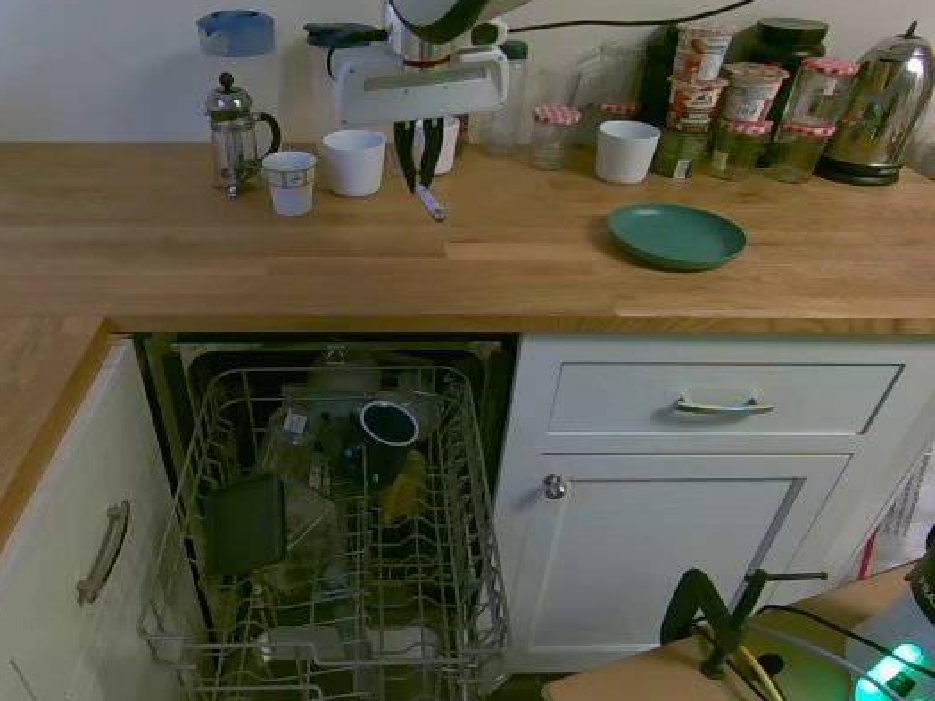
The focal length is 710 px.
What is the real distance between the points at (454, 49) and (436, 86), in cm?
5.2
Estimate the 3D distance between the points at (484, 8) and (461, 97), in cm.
20.2
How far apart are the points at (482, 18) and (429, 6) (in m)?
0.06
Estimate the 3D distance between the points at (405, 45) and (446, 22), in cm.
14.5
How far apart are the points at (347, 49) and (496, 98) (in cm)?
18.4
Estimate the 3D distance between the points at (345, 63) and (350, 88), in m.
0.03
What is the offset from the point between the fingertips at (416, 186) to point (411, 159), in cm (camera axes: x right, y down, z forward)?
-0.9, -2.1, -3.9
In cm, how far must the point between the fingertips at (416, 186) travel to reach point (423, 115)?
10.1
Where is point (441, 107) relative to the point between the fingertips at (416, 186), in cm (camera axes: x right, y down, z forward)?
2.2, -6.6, -8.4
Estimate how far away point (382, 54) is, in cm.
75.8
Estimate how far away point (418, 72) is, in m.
0.78
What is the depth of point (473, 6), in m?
0.58
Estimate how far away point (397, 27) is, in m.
0.73
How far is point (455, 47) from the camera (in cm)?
74.3
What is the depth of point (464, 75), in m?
0.79
